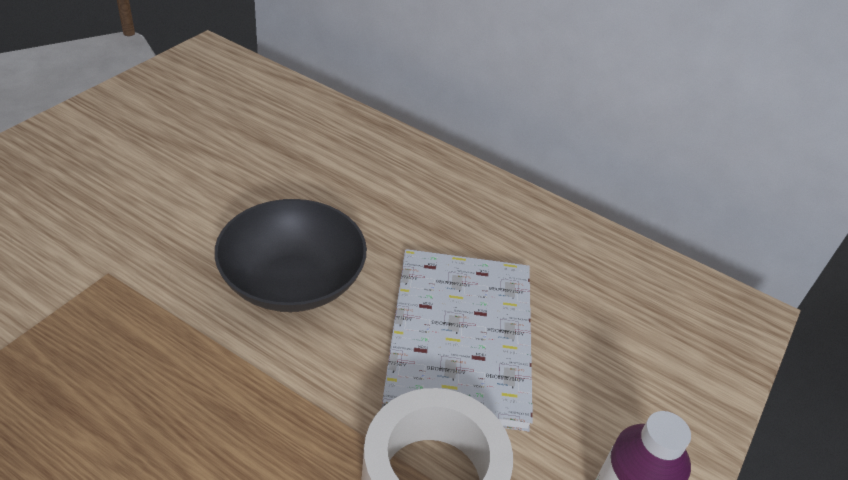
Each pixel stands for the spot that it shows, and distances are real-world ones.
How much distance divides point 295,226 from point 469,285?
0.605ft

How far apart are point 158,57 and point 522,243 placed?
1.789 ft

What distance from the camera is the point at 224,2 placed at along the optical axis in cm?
299.1

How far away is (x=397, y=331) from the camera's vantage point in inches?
26.69

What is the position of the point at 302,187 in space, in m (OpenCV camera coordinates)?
(-0.134, -0.058, 0.827)

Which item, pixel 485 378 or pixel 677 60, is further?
pixel 677 60

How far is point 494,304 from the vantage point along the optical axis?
71.3 cm

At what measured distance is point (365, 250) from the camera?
0.708 meters

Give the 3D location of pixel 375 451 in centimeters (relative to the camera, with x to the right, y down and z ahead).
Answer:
(-3.5, 15.4, 54.8)

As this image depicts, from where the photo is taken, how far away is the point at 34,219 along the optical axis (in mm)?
752

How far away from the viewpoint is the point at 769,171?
0.820 m

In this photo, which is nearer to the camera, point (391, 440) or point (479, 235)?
point (391, 440)

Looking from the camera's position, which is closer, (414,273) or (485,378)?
(485,378)

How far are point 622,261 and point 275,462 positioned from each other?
41.4 centimetres

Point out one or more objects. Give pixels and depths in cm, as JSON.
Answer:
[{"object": "bowl", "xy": [290, 254], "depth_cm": 74.7}]

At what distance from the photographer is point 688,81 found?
32.07 inches

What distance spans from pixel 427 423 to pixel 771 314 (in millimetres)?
390

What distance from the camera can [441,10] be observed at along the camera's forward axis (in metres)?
0.943
